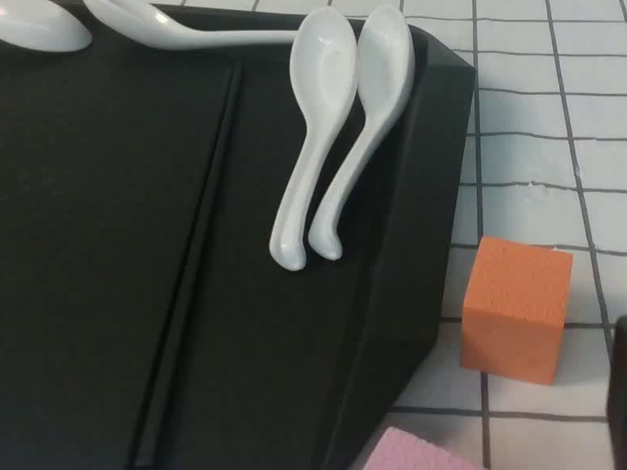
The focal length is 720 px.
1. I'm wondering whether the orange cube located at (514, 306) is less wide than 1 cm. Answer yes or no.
No
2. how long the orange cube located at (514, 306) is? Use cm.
4.9
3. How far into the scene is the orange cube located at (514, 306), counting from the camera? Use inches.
9.5
